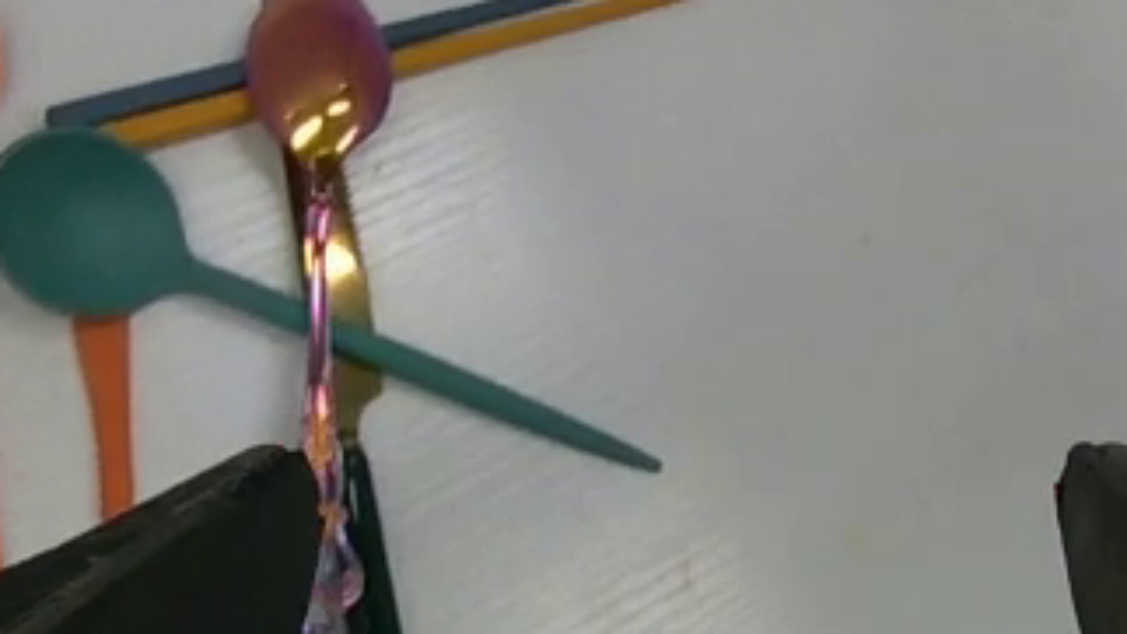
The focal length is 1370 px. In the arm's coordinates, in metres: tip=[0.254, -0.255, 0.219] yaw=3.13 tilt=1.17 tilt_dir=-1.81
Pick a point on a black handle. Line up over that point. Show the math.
Black handle: at (369, 632)
Going straight down, the gripper lands at: (318, 560)
Gap right in the picture ≈ 0.011 m
Gap up in the picture ≈ -0.017 m
Picture right, in the arm's axes = (cos(yaw), sin(yaw)) = (cos(3.13), sin(3.13)) = (-1.000, 0.012)
Picture up, in the arm's axes = (-sin(yaw), cos(yaw)) = (-0.012, -1.000)
Move = gap right × picture right + gap up × picture up = 0.011 × (-1.000, 0.012) + (-0.017) × (-0.012, -1.000) = (-0.011, 0.017) m
Target = tip + move = (0.254, -0.255) + (-0.011, 0.017) = (0.243, -0.238) m
Length of the move = √((-0.011)² + 0.017²) = 0.02025 m
Lined up already (within 0.02 m)? 0.02025 ≥ 0.02, so no
